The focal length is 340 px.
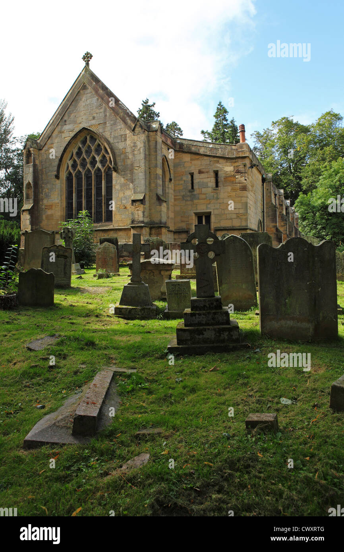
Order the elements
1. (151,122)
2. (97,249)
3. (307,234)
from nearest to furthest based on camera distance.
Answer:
(97,249)
(151,122)
(307,234)

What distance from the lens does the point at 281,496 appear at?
95.0 inches

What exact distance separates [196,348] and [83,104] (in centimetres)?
2105

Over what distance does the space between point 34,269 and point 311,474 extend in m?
7.30

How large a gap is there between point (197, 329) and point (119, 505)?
10.3ft

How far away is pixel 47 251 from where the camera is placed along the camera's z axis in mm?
10828

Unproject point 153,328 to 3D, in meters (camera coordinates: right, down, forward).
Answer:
(-0.36, 1.04, 6.80)

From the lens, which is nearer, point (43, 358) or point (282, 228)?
point (43, 358)

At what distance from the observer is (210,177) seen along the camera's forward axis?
830 inches

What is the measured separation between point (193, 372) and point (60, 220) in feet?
64.5

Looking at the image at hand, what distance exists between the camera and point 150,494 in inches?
97.2

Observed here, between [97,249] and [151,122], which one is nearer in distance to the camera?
[97,249]

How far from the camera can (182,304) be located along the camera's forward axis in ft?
25.3

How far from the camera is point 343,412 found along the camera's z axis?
330cm

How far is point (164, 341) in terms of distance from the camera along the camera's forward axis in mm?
5727

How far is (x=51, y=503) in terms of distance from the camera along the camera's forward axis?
2424 millimetres

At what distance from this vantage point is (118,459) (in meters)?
2.90

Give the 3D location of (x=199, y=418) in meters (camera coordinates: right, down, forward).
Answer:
(0.27, 1.42, 3.40)

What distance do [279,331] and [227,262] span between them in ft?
9.03

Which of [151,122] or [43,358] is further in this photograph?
[151,122]

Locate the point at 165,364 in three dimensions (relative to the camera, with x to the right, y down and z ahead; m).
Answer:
(-0.10, 1.25, 4.85)

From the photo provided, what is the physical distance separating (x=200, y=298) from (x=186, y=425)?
2.55m

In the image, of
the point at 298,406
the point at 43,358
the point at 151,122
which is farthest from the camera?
the point at 151,122
